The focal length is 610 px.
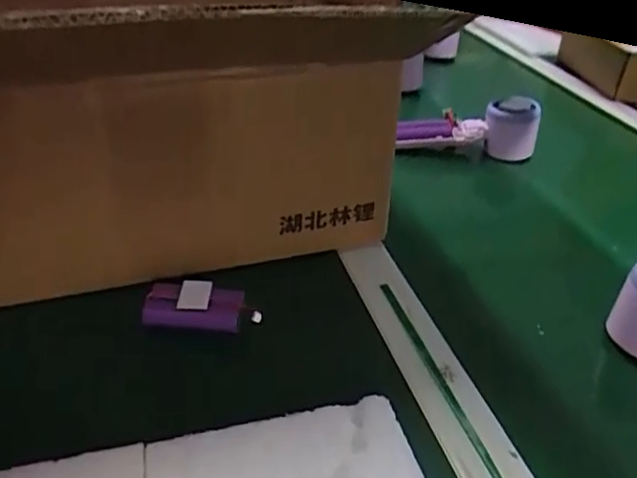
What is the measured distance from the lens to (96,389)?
477 millimetres

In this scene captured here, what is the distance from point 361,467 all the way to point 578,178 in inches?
45.59

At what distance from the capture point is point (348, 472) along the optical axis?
0.323m

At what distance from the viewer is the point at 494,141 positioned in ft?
2.264

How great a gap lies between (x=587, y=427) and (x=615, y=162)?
95.8cm

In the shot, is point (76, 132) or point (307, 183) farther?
point (307, 183)

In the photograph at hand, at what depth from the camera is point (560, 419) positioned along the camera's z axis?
485 mm

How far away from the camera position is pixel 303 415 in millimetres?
353

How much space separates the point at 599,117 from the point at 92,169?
107.3cm

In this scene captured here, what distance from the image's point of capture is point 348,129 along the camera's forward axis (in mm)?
438

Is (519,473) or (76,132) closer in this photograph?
(519,473)

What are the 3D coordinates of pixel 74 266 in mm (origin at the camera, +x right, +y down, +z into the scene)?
(-215, 24, 534)

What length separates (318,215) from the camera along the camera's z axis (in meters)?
0.485

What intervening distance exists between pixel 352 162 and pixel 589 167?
997 mm

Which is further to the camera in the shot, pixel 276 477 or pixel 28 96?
pixel 28 96

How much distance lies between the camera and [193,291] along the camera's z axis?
0.430 metres

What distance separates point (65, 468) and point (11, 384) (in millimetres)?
181

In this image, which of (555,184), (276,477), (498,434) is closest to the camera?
(276,477)

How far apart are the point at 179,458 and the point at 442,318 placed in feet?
0.779

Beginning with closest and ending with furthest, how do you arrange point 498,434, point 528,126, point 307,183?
point 498,434, point 307,183, point 528,126

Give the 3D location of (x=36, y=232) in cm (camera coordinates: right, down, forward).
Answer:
(-23.4, -0.5, 50.5)

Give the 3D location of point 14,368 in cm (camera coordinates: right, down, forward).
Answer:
(-22.9, 9.8, 45.7)

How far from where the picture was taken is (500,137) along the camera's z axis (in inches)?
26.98
